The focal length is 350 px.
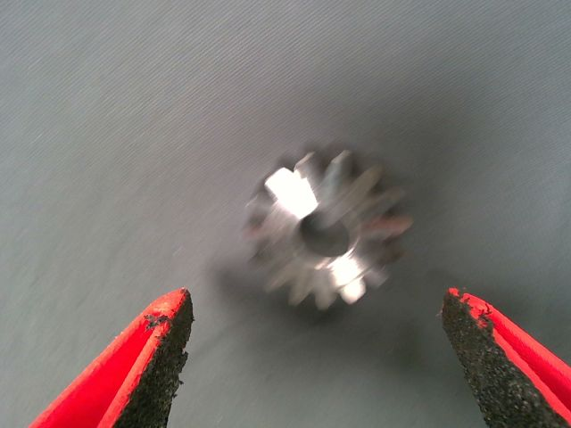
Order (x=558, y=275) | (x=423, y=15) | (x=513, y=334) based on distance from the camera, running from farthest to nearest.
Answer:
(x=558, y=275)
(x=423, y=15)
(x=513, y=334)

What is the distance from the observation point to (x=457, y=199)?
0.362 feet

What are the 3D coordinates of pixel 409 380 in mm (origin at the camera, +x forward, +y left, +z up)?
(136, -48, -64)

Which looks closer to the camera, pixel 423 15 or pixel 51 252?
pixel 423 15

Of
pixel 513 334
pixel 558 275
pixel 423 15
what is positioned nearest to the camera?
pixel 513 334

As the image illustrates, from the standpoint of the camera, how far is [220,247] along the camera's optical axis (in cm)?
12.0

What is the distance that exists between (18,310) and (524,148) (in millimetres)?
190

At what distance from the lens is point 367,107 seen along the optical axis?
0.337ft

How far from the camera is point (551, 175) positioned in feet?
0.351

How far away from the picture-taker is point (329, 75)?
100mm

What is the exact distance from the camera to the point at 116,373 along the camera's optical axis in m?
0.067

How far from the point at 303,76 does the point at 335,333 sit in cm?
9.1

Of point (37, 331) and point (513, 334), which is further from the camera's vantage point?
point (37, 331)

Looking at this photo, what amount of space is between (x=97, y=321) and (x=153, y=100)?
0.289 feet

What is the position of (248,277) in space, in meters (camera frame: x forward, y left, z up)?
(0.123, 0.014, -0.020)

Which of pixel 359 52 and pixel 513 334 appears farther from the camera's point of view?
pixel 359 52

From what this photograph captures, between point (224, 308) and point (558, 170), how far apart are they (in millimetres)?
121

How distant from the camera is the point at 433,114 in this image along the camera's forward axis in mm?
103

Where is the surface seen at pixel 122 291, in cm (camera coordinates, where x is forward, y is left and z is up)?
(12.8, 6.2, -2.6)

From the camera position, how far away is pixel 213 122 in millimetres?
106

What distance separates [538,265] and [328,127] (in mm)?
86

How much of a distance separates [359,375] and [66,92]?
0.144 meters

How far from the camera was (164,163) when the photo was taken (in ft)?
0.365
